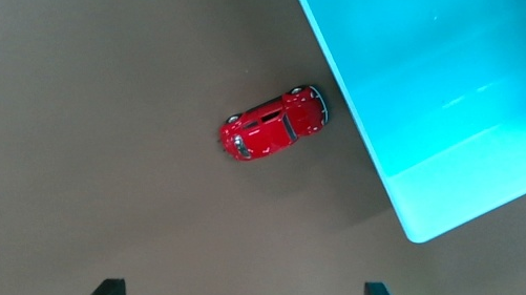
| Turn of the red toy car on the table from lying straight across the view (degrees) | 25 degrees |
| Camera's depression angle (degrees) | 65 degrees |
